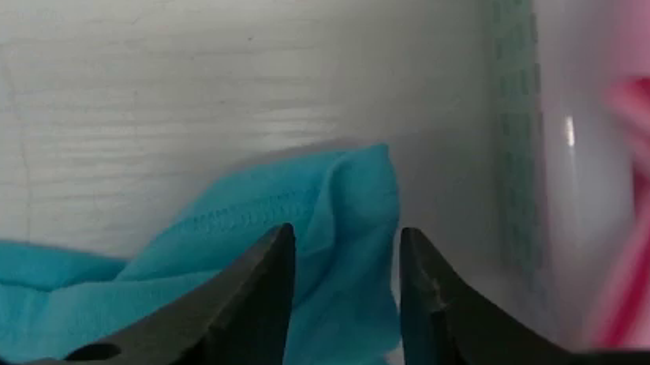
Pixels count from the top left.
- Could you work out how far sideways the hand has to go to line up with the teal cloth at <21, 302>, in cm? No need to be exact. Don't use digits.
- left nine centimetres
